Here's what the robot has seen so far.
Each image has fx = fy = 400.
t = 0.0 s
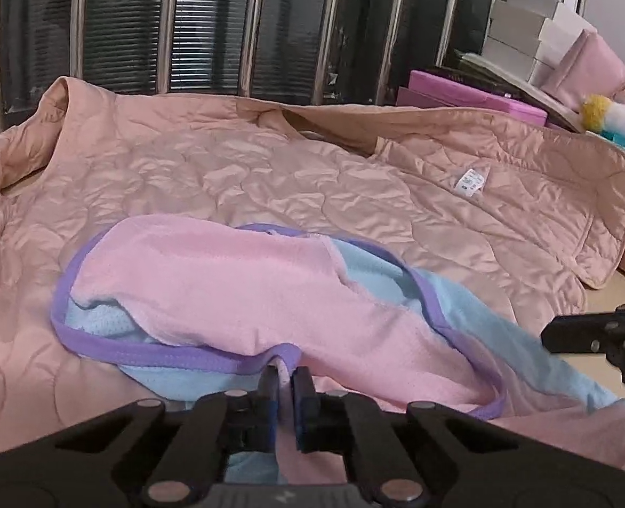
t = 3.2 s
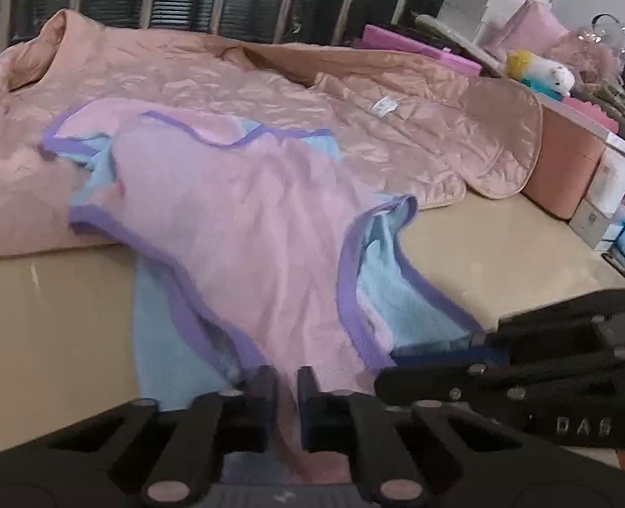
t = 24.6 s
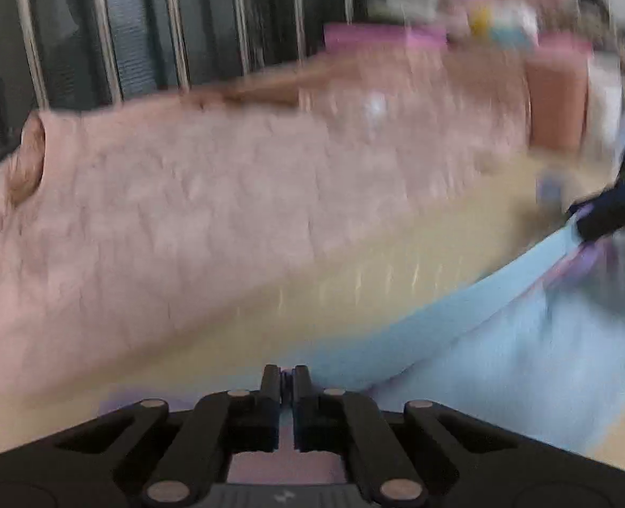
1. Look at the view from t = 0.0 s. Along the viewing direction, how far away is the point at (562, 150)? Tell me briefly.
Maybe 465 mm.
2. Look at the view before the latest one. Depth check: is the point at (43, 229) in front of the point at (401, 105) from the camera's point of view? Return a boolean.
True
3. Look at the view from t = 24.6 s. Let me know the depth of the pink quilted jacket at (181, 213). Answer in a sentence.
It's about 363 mm away.
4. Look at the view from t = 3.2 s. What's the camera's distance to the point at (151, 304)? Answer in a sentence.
It's 191 mm away.
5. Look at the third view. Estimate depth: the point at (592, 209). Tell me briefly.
Approximately 189 mm.
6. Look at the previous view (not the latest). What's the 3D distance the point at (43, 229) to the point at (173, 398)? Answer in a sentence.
They're about 139 mm apart.
